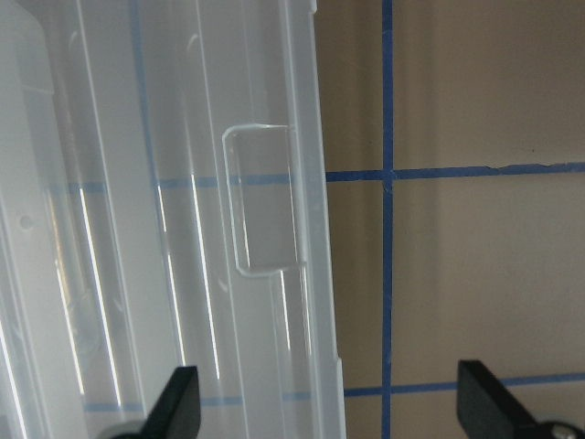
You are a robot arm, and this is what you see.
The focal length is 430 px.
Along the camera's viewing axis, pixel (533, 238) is 44.6 centimeters out.
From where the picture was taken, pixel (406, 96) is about 41.4 centimeters away.
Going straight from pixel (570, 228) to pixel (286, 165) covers 30.6 centimeters.
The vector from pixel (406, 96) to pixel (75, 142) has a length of 32.1 centimeters.
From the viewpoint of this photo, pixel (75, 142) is 40.5 centimeters away.
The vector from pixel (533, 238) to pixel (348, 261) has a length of 19.6 centimeters.
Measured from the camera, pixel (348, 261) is 44.1 centimeters away.
